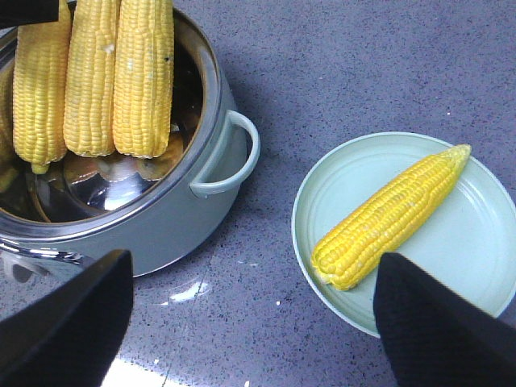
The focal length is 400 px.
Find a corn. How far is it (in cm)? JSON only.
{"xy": [389, 217], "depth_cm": 33.9}
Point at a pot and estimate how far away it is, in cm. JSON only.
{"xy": [169, 218], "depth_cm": 31.1}
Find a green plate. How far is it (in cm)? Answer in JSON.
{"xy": [464, 245], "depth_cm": 36.5}
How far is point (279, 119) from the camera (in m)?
0.462
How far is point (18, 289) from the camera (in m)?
0.408
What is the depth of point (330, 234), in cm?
35.1
